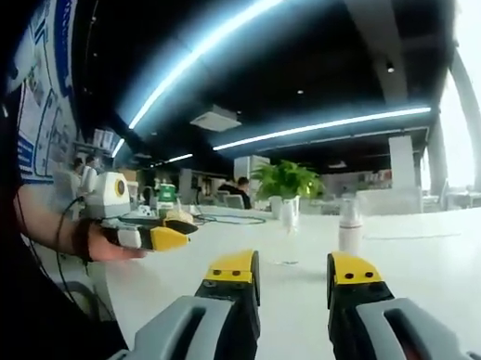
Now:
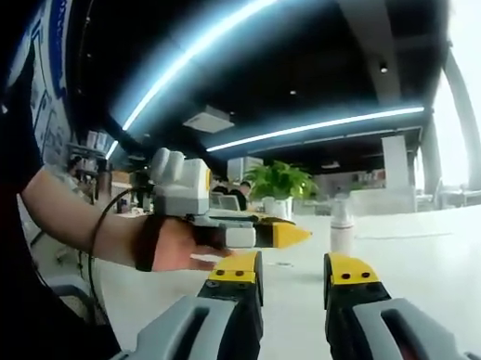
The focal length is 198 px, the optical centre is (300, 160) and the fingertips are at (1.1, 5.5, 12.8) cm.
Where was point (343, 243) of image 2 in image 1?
[350, 243]
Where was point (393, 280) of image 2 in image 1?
[397, 280]
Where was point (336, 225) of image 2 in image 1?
[345, 224]
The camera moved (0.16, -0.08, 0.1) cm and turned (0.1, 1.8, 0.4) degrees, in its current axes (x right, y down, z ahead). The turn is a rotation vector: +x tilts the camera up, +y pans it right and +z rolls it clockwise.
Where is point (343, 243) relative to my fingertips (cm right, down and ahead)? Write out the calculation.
Same point in image 1: (350, 243)
Lens distortion: small
Without the rotation = (350, 243) rotated by (-0.1, -1.8, -0.4) degrees = (344, 242)
Disparity in x = 344 - 343 = 1 px, too small to triangulate
Depth by eye: about 26.2 cm
Right of the camera: about 6.1 cm
Down from the camera: about 11.9 cm
From the fingertips = (right, down, depth) - fingertips = (6.1, 11.9, 26.2) - (1.1, 5.5, 12.8) = (5.0, 6.4, 13.4) cm
Between the fingers? no
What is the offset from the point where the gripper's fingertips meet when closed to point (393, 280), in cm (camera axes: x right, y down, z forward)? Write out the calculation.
Same point in image 1: (397, 280)
Lens distortion: too large to triangulate
Depth by eye: about 22.0 cm
Right of the camera: about 13.1 cm
Down from the camera: about 17.1 cm
From the fingertips = (right, down, depth) - fingertips = (13.1, 17.1, 22.0) - (1.1, 5.5, 12.8) = (12.0, 11.6, 9.2) cm
Between the fingers? no
